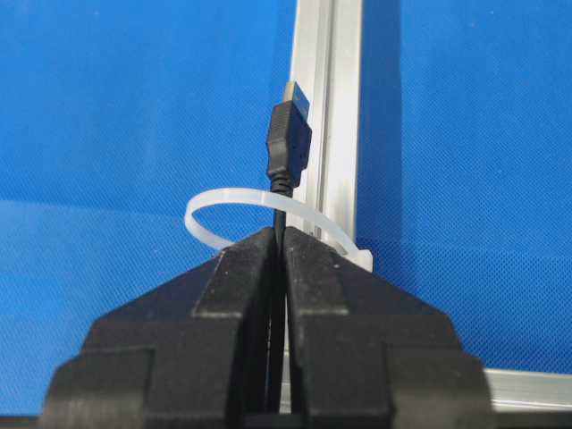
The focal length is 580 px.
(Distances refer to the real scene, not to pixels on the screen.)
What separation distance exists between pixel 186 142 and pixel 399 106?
9.9 centimetres

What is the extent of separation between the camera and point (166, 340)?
0.084 metres

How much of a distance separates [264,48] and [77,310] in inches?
5.88

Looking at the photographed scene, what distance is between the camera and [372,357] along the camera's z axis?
0.081 meters

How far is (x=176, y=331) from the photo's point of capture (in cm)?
8.7

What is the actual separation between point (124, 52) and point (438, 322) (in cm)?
23.6

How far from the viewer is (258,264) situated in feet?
0.391

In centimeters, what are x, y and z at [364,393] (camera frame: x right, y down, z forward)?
(1.1, 2.3, 7.8)

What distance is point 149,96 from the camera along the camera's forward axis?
27.0 centimetres

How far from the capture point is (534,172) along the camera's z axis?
254 millimetres

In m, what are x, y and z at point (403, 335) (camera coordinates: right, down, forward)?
(0.018, 0.017, 0.085)

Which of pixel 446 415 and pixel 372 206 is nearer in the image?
pixel 446 415

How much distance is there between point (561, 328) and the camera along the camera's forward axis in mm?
224

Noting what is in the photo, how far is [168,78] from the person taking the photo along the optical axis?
27.4 centimetres

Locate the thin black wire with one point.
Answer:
(288,152)

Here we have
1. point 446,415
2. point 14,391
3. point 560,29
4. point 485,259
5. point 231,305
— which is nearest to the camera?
point 446,415

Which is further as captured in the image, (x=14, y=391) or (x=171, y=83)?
(x=171, y=83)

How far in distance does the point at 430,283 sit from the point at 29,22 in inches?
9.02
